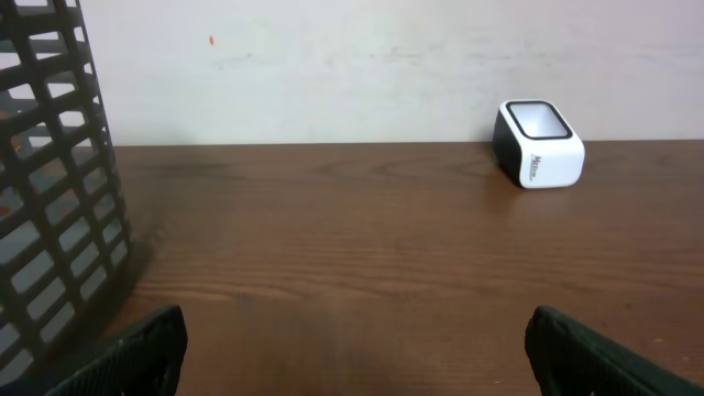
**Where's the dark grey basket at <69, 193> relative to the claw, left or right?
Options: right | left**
left

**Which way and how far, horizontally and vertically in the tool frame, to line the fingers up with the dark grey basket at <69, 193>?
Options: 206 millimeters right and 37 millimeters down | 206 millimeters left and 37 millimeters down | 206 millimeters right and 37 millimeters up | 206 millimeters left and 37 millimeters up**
206 millimeters left and 37 millimeters down

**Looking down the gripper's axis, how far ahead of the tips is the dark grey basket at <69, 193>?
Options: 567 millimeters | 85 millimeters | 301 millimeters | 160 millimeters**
160 millimeters

